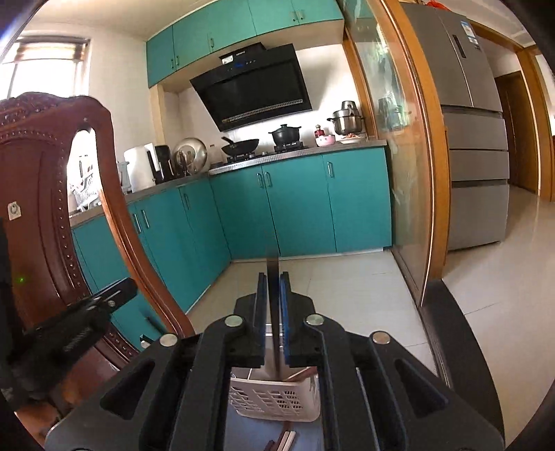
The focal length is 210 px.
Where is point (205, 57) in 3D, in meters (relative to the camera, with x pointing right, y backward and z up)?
(-0.573, -1.276, 1.379)

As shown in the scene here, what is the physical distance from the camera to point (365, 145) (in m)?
1.223

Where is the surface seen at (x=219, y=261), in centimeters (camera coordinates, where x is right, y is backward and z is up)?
(-41.9, -155.6, -27.4)

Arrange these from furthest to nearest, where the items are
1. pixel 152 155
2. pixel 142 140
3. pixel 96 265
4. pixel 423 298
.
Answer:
1. pixel 142 140
2. pixel 152 155
3. pixel 423 298
4. pixel 96 265

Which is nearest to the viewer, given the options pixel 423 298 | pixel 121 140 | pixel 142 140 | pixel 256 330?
pixel 256 330

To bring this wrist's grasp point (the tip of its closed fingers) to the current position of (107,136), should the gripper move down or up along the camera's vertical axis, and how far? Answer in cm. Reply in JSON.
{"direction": "up", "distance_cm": 18.9}

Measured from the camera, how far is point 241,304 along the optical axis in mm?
93

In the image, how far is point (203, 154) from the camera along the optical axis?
154.1 cm

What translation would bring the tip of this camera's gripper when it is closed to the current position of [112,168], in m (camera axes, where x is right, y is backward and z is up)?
(-0.272, -0.140, 0.131)

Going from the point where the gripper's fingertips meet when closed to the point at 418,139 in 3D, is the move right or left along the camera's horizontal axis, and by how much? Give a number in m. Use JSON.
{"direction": "right", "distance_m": 0.611}

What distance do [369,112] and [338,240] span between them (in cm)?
107.7

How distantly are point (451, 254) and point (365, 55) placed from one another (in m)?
1.521

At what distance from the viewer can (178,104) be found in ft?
5.962

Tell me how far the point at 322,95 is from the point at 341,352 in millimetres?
1967

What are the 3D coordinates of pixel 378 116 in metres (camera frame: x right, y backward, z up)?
(0.734, -1.244, 0.775)

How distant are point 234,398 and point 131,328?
808 millimetres

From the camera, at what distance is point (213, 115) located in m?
1.692

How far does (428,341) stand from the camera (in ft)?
2.076

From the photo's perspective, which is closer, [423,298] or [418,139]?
[418,139]

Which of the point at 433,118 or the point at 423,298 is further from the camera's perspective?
the point at 423,298

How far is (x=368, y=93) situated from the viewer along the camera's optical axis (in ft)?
4.261

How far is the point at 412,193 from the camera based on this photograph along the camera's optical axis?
912mm

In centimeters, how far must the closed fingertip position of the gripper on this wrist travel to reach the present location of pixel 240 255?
164.0

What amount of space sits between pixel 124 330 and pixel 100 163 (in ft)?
2.629

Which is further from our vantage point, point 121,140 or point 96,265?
point 121,140

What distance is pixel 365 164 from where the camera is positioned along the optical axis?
4.151ft

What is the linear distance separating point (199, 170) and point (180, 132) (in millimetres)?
694
